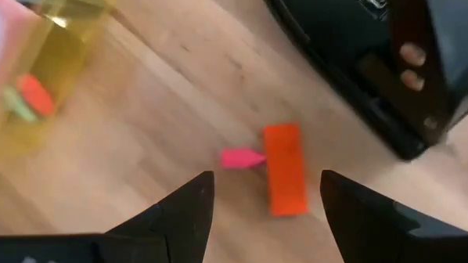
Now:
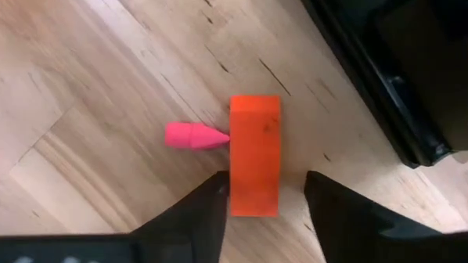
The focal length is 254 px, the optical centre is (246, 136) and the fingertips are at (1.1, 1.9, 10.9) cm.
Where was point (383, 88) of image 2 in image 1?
[370, 109]
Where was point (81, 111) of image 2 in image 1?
[157, 149]
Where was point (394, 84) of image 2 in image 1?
[377, 104]
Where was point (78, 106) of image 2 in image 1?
[155, 146]
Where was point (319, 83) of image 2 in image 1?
[326, 110]
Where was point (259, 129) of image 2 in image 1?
[286, 149]
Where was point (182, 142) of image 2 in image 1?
[233, 162]
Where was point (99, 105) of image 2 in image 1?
[169, 144]
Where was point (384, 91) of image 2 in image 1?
[371, 111]
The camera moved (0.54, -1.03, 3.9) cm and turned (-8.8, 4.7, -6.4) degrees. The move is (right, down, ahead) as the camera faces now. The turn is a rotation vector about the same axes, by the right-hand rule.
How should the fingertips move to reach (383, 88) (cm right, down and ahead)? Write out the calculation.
Match in image 1: (370, 109)
Lens distortion: small
Without the rotation = (370, 109) rotated by (8.8, -4.7, 6.4) degrees = (352, 83)
Shift in x = 352 - 383 = -31 px
Pixels from centre = 352 - 246 = 106 px
Depth = (focal length * move right - pixels from centre * move ahead) / shift = (254 * 0.54 - 106 * 3.9) / (-31) = (137.16 - 413.4) / (-31) = -276.24 / (-31) = 8.9 cm
Right of the camera = (x - centre x) * depth / focal length = (383 - 246) * 8.9 / 254 = 4.8 cm
Down from the camera = (y - centre y) * depth / focal length = (88 - 136) * 8.9 / 254 = -1.7 cm
From the fingertips = (right, down, depth) - fingertips = (4.8, -1.7, 8.9) - (1.1, 1.9, 10.9) = (3.7, -3.6, -2.0) cm
If I closed now, would that point be between the fingertips? no
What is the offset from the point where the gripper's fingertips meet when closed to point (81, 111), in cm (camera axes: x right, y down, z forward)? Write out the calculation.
Match in image 1: (157, 149)
Lens distortion: small
Without the rotation = (157, 149) rotated by (8.8, -4.7, 6.4) degrees = (133, 98)
Shift in x = 133 - 81 = 52 px
Pixels from centre = 133 - 246 = -113 px
Depth = (focal length * move right - pixels from centre * move ahead) / shift = (254 * 0.54 - (-113) * 3.9) / 52 = (137.16 - (-440.7)) / 52 = 577.86 / 52 = 11.1 cm
Right of the camera ~ -7.4 cm
Down from the camera ~ -1.1 cm
From the fingertips = (right, down, depth) - fingertips = (-7.4, -1.1, 11.1) - (1.1, 1.9, 10.9) = (-8.5, -3.0, 0.2) cm
If I closed now, would that point be between the fingertips? no
